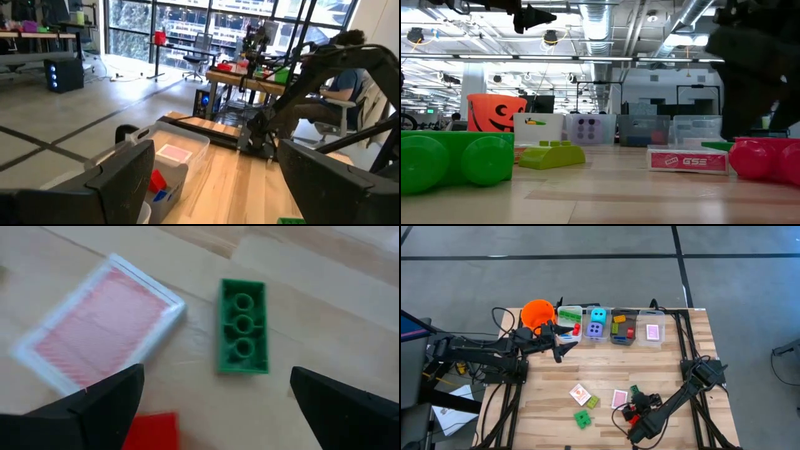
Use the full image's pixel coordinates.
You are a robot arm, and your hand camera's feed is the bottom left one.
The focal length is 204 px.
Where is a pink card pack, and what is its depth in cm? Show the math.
Location: (99, 341)
Edge pixels: (47, 382), (155, 280)
Size in the image = sqrt((155 - 47)**2 + (382 - 280)**2) = 149 px
Actual size ~ 9.1 cm
Depth = focal length * actual size / size in the image = 204 * 9.1 / 149 = 12.5 cm
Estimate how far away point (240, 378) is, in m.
0.147
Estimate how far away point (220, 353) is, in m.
0.138
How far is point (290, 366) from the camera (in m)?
0.153
